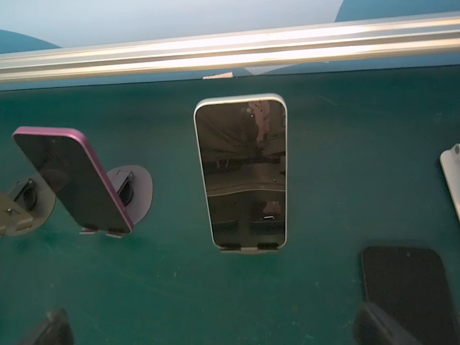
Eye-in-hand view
Question: Would a gripper moving from the dark phone seen at (59, 152) to the silver phone seen at (241, 124) need to go leftward in the frame?
Answer: no

Question: Does nudging the dark phone seen at (59, 152) on its left side, as the camera sees it, move it farther or closer, relative to the silver phone seen at (241, 124)?
Answer: closer

